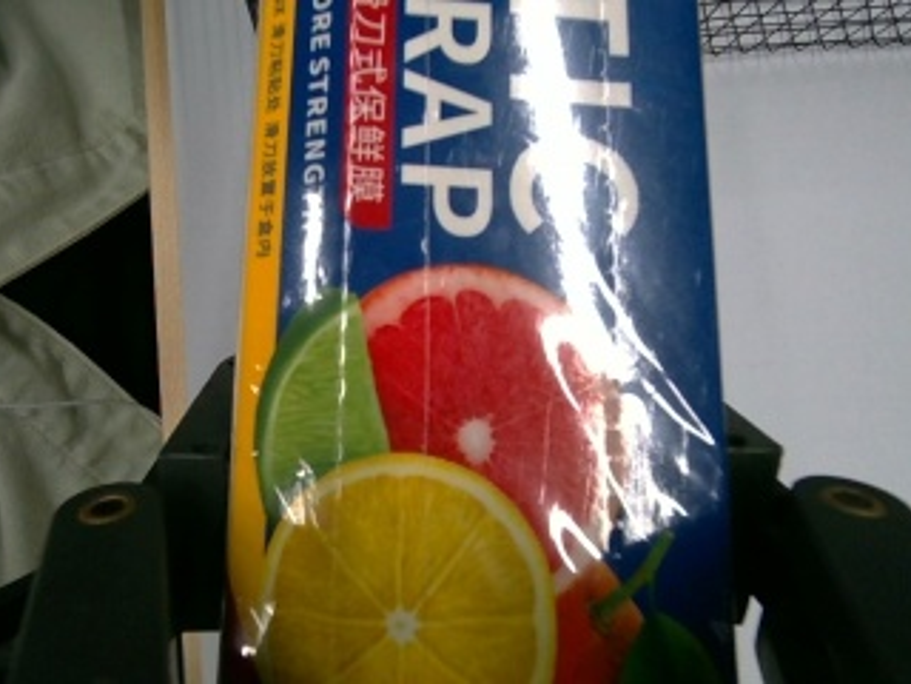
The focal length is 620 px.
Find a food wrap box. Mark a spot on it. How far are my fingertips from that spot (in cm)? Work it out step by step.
Where the fingertips would meet: at (431, 389), depth ~ 11.2 cm
Food wrap box: at (479, 517), depth ~ 7.0 cm
Ahead = object depth - fingertip depth = 7.0 - 11.2 = -4.2 cm
Right of the fingertips ~ 0.2 cm
Down from the fingertips ~ 1.1 cm
Total distance = sqrt(ahead**2 + right**2 + down**2) = sqrt((-4.2)**2 + 0.2**2 + 1.1**2) = 4.3 cm
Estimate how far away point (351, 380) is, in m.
0.07
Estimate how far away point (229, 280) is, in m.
0.27
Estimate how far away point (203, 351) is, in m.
0.27
